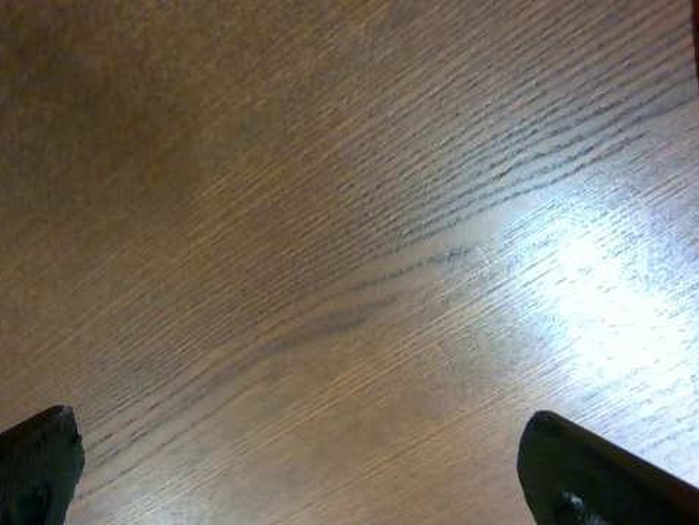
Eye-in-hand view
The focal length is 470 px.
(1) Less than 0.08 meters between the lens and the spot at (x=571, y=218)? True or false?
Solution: false
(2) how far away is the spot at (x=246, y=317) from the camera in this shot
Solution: about 0.197 meters
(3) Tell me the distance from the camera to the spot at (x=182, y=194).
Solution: about 0.175 meters
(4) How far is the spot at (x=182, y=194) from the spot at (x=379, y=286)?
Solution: about 0.087 meters
